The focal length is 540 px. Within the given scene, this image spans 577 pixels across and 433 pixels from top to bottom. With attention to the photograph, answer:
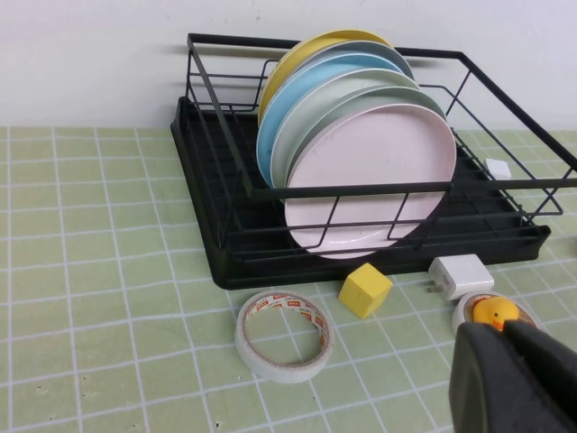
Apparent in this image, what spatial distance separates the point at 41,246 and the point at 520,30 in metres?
0.744

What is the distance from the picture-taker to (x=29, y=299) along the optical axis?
496mm

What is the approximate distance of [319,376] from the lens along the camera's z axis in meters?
0.499

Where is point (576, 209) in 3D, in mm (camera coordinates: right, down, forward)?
(435, -20, 819)

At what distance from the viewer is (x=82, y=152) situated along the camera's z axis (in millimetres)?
666

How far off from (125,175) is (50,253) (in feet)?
0.481

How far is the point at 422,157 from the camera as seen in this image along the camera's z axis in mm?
595

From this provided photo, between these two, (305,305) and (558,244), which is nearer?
(305,305)

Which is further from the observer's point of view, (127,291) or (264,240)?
(264,240)

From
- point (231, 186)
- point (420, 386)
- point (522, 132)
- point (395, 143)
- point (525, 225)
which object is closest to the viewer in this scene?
point (420, 386)

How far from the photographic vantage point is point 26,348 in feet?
1.509

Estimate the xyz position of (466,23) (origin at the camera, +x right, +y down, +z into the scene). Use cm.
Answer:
(26.4, -29.1, 80.0)

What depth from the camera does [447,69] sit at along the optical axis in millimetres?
859

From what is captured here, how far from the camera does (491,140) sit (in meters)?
0.930

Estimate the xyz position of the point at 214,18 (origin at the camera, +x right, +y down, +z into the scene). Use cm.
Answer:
(-8.9, -25.7, 68.6)

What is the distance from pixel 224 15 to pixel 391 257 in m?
0.365

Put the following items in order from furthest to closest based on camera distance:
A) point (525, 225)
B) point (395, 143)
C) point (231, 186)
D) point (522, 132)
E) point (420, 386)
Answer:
point (522, 132) > point (525, 225) > point (231, 186) > point (395, 143) > point (420, 386)

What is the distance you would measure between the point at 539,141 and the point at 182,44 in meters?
0.643

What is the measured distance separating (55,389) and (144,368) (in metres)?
0.070

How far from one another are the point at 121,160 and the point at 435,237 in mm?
389

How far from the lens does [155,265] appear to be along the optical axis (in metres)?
0.557

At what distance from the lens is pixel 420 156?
23.36 inches

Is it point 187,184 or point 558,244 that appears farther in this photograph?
point 558,244
